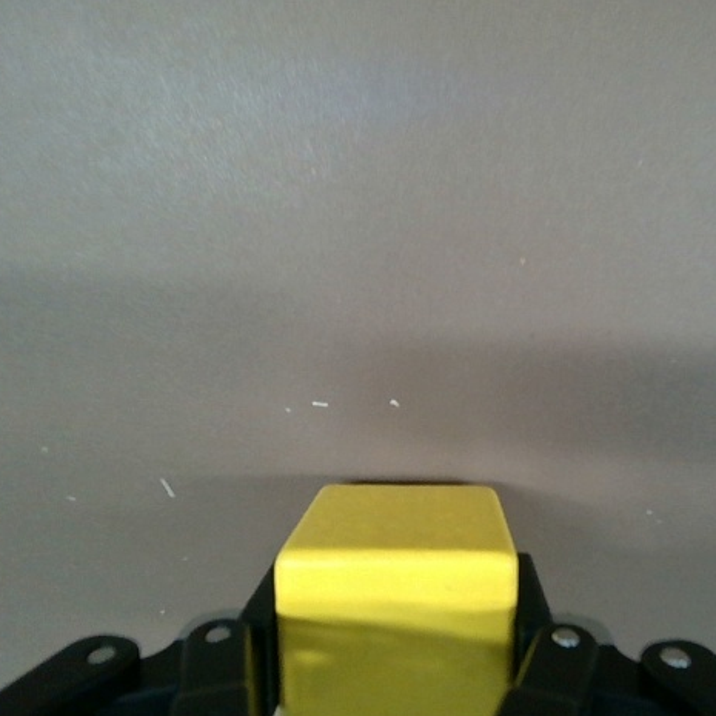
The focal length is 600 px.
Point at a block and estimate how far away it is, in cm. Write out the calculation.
Pixel: (394, 559)
Edges: (276, 610), (516, 610)
Apparent span = 516 - 276 = 240 px
Real span: about 5.1 cm
Depth = focal length * real span / apparent span = 600 * 5.1 / 240 = 12.8 cm
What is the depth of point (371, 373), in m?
0.172
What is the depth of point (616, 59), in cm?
15.5
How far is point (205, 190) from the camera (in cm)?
16.2
